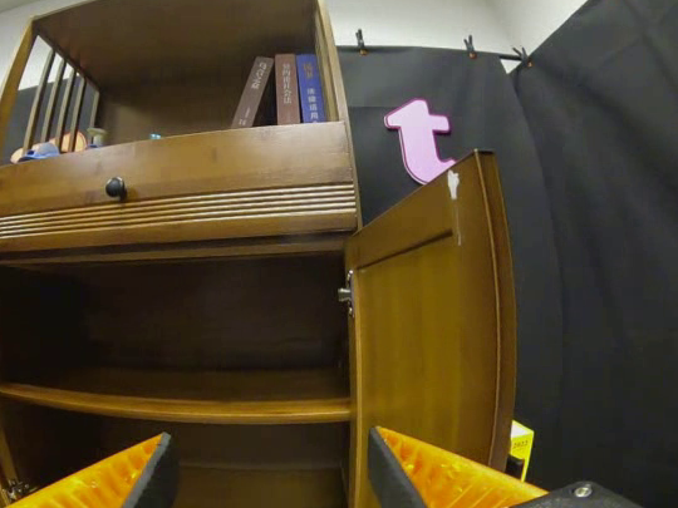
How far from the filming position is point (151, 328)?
736 mm

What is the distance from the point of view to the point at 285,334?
75.9cm

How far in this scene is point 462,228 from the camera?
0.180 m

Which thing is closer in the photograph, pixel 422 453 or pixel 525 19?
pixel 422 453

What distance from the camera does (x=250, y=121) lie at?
0.608 metres

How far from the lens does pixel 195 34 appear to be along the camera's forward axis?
69.0 cm

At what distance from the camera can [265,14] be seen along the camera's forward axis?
66.1 centimetres

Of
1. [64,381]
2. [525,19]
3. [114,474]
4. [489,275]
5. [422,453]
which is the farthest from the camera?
[525,19]

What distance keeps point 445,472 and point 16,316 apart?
673mm

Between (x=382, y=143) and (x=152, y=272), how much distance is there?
1.955 feet

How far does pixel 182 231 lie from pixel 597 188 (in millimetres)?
887

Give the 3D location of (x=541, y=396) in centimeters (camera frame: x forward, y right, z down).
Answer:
(80.9, 48.9, 37.1)

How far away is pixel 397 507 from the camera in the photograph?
0.106 meters

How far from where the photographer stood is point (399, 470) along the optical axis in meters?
0.116

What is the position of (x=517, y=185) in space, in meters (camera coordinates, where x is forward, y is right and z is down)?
(0.913, 0.445, -0.185)

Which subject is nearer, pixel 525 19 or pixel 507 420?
pixel 507 420

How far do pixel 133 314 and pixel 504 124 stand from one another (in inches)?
40.75
